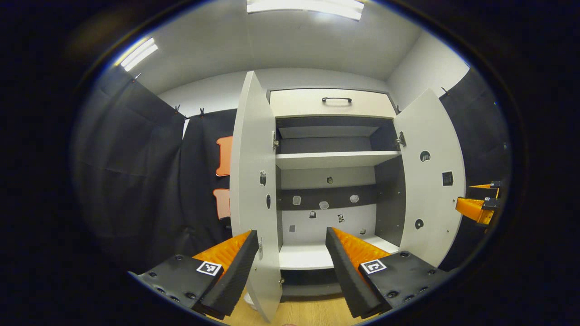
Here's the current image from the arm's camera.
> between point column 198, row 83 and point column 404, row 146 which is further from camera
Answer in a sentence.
That would be point column 198, row 83.
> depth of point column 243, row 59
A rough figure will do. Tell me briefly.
Estimated at 1340 mm.
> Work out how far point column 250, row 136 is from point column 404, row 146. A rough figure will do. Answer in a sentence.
It comes to 560 mm.
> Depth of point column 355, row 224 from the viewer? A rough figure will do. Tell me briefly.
708 mm, roughly.
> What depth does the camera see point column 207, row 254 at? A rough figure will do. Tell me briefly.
Roughly 86 mm.
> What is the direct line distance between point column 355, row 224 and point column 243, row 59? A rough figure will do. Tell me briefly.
Best guess: 2273 mm.
